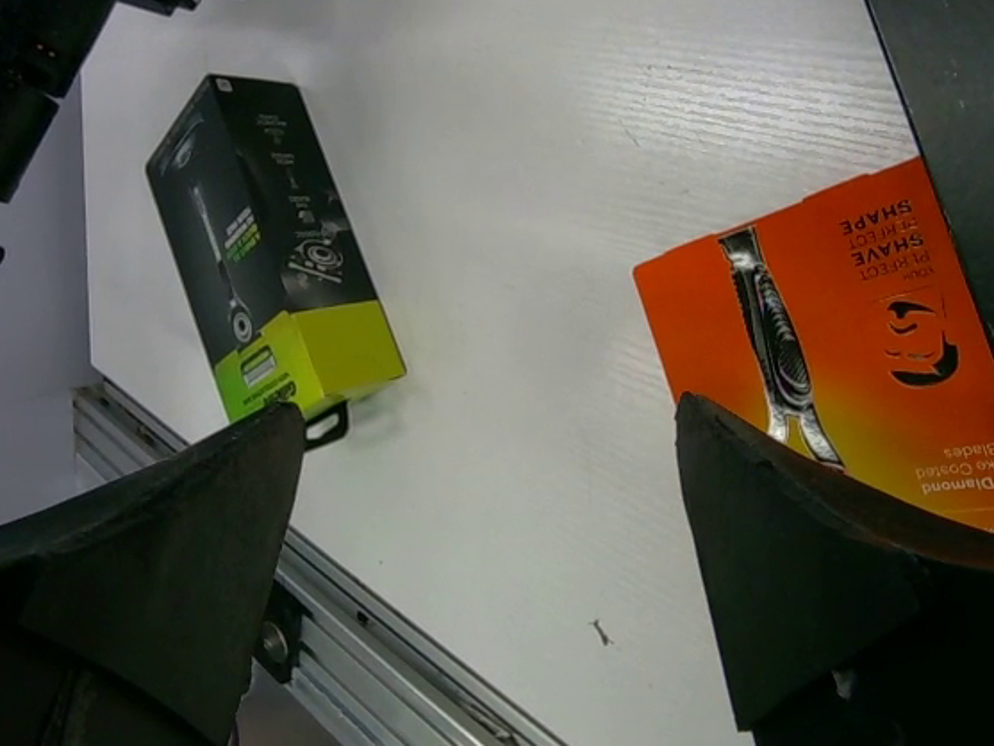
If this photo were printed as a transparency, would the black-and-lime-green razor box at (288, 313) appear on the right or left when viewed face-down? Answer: right
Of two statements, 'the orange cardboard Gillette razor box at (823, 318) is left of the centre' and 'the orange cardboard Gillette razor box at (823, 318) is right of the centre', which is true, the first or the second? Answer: the second
